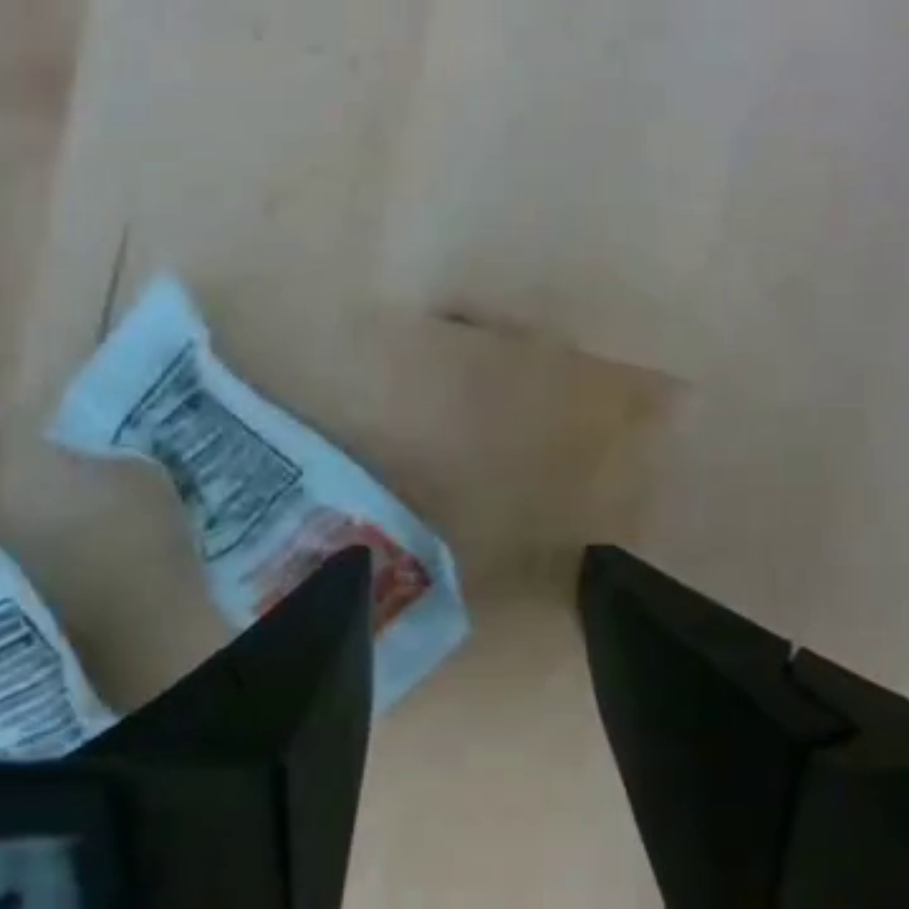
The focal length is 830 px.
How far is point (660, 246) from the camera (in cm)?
10.6
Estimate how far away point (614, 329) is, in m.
0.11
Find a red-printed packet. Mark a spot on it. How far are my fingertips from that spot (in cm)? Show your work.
Where the fingertips would meet: at (500, 592), depth ~ 10.9 cm
Red-printed packet: at (258, 506), depth ~ 11.2 cm
Ahead = object depth - fingertip depth = 11.2 - 10.9 = 0.3 cm
Right of the fingertips ~ -3.3 cm
Down from the fingertips ~ -1.1 cm
Straight-line distance = sqrt(ahead**2 + right**2 + down**2) = sqrt(0.3**2 + (-3.3)**2 + (-1.1)**2) = 3.5 cm
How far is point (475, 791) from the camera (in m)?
0.12
